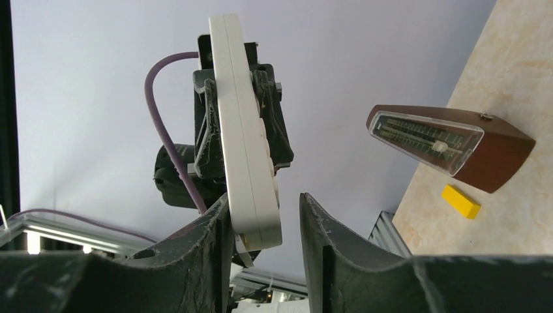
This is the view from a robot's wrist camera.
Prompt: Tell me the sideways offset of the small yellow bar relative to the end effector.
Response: 11.9in to the right

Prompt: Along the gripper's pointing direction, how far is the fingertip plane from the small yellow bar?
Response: 6.1in

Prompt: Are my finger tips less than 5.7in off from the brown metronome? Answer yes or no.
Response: no

